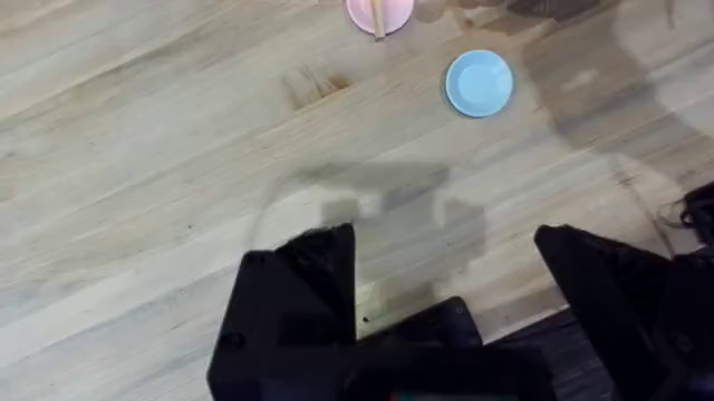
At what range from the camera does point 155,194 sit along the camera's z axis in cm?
49.5

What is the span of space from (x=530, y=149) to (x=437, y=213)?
13.6cm

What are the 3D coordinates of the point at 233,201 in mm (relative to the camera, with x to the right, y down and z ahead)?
(-147, -4, 496)

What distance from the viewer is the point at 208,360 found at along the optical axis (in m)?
0.501

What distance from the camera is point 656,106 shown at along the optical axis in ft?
1.619

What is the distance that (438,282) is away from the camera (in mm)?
501

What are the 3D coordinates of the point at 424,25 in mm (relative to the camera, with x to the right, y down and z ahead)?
(85, -216, 489)

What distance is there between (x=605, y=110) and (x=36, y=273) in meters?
0.723

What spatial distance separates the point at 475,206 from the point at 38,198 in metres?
0.534

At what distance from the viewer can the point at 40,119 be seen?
0.492m

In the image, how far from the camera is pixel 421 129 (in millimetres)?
494

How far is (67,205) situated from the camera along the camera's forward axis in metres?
0.496

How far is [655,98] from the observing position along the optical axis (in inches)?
19.41

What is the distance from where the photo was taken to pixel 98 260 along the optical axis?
498 millimetres

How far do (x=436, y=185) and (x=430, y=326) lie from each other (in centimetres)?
17.2

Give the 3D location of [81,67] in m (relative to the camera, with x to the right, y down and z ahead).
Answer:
(-0.328, -0.166, 0.490)

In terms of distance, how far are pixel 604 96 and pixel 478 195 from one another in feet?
0.636

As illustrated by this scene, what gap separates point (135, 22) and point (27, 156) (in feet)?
0.686
